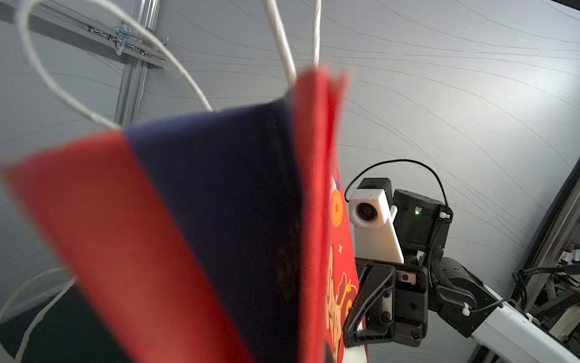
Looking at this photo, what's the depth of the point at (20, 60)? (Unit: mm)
Around 495 mm.

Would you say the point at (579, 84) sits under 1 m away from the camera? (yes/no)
Yes.

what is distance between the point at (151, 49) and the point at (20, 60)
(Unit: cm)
Around 23.4 cm.

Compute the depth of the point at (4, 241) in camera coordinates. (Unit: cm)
Around 55.7 cm.

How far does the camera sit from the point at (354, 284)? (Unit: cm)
Around 23.5 cm.

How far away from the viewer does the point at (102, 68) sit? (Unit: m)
Around 0.642 m.

